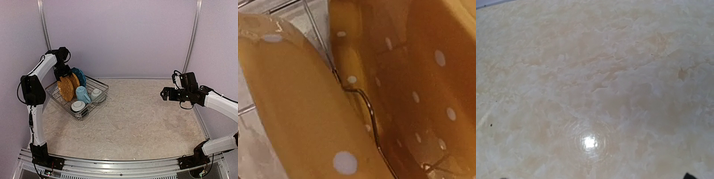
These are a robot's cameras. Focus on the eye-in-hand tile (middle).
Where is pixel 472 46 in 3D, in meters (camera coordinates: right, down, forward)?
(0.033, -0.012, 0.084)

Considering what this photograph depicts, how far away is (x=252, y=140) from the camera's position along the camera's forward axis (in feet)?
0.859

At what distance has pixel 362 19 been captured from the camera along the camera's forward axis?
0.591 feet

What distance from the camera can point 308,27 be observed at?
0.258 meters

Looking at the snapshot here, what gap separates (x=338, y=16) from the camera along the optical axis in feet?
0.618

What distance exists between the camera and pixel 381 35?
0.537 feet

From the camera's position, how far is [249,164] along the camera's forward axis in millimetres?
263

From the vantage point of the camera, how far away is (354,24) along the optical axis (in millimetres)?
189

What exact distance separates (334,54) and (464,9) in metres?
0.145

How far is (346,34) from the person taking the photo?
200 mm

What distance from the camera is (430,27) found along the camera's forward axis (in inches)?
4.26

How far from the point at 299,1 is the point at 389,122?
5.02 inches

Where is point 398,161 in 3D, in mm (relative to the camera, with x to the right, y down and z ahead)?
(29, 50, 213)

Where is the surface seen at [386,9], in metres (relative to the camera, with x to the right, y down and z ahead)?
(0.013, -0.036, 0.139)
